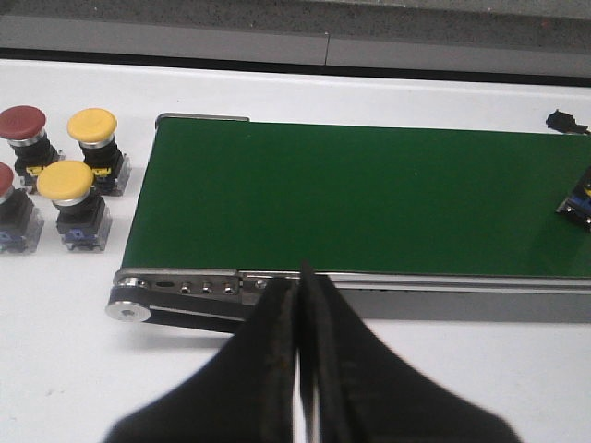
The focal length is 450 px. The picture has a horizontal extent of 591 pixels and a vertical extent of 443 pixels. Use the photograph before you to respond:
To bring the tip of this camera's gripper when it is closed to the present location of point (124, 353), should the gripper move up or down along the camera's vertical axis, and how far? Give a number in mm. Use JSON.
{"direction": "down", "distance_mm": 77}

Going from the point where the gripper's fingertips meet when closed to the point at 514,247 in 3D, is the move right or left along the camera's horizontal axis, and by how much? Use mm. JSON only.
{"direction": "right", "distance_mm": 160}

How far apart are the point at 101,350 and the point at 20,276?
0.098 metres

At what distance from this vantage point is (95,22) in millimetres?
511

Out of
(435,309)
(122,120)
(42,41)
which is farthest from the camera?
(42,41)

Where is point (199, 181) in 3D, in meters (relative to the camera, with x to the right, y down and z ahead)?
(-0.076, -0.017, 0.354)

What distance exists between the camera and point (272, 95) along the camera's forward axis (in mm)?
535

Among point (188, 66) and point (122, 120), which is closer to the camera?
point (122, 120)

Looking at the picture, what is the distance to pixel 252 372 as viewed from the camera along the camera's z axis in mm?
69

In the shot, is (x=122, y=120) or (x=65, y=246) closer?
(x=65, y=246)

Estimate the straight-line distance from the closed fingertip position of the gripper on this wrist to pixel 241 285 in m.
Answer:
0.198

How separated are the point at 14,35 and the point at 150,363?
42.1 centimetres

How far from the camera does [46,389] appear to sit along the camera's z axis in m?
0.316

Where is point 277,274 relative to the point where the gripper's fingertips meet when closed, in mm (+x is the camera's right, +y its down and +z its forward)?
(-12, 15, 190)

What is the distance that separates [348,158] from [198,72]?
10.37 inches

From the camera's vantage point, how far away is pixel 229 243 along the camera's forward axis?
0.319 m

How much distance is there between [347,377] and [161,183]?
1.008 feet

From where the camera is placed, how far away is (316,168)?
37.1cm

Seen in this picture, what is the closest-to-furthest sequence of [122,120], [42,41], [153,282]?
[153,282] < [122,120] < [42,41]

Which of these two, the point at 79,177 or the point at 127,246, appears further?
the point at 79,177

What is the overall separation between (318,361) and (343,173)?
29.7cm

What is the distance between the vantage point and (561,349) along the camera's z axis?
1.198 ft

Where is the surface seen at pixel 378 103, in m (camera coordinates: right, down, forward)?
(0.097, -0.118, 0.542)

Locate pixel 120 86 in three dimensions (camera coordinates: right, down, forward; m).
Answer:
(-0.200, -0.133, 0.522)

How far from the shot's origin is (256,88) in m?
0.541

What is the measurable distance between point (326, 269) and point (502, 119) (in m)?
0.351

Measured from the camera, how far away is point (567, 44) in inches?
21.41
